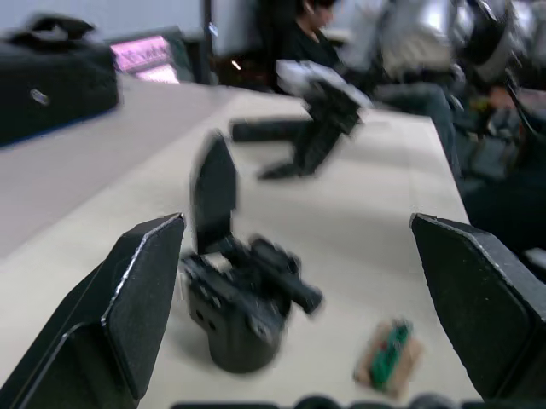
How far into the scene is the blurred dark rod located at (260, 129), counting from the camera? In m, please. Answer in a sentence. The blurred dark rod located at (260, 129) sits 0.485 metres from the camera.
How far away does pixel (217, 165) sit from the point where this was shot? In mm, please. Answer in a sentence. Pixel (217, 165) has a depth from the camera of 176 millimetres.
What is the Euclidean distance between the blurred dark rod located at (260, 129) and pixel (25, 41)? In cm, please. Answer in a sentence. From the blurred dark rod located at (260, 129) to pixel (25, 41) it is 38.1 centimetres.
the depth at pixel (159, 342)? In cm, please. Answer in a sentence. Pixel (159, 342) lies at roughly 8.2 centimetres from the camera.
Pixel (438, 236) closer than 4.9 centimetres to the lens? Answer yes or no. no
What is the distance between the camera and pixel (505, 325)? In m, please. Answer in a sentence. Relative to the camera, pixel (505, 325) sits at a depth of 0.064 metres.
